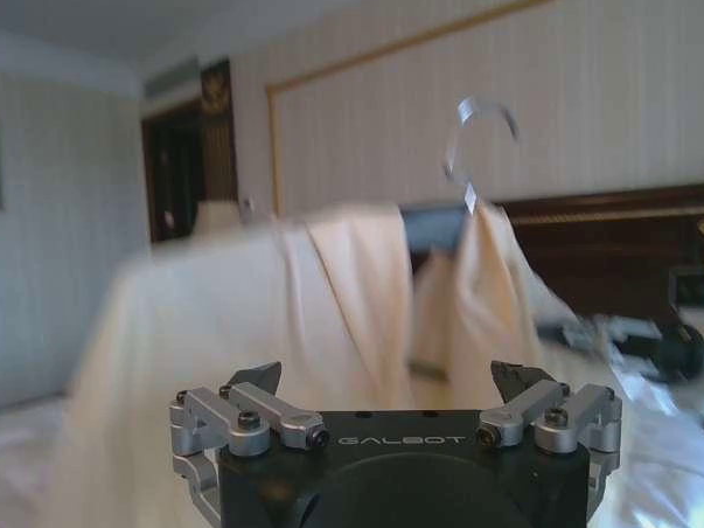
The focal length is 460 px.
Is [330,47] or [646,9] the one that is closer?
[646,9]

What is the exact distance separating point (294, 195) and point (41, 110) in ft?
6.960

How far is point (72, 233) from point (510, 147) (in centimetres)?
316.7

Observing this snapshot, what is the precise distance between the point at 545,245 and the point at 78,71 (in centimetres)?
362.5

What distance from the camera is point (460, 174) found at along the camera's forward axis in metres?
2.137

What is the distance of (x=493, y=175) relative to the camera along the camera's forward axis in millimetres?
2067

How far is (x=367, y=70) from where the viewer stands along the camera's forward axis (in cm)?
239.7

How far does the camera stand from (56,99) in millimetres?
3457

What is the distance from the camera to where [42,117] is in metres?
3.383

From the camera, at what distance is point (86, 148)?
359.6cm

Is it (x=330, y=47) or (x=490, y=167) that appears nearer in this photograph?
(x=490, y=167)

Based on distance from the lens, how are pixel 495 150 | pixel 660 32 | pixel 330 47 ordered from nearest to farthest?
1. pixel 660 32
2. pixel 495 150
3. pixel 330 47

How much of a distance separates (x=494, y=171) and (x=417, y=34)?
780 mm

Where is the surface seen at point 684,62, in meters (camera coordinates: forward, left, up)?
(1.610, -1.194, 0.723)

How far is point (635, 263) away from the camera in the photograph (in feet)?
5.675

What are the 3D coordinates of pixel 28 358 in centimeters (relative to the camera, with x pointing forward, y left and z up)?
(320.9, 223.7, -65.1)

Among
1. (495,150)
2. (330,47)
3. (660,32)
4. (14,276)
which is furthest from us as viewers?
(14,276)

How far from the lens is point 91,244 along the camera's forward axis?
3584mm

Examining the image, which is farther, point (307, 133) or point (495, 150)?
point (307, 133)

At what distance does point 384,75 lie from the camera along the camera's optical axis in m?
2.334

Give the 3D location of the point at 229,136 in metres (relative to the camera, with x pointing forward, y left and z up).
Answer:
(3.113, 0.823, 0.862)

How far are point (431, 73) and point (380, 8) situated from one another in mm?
470

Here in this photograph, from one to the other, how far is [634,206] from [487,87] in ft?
2.637
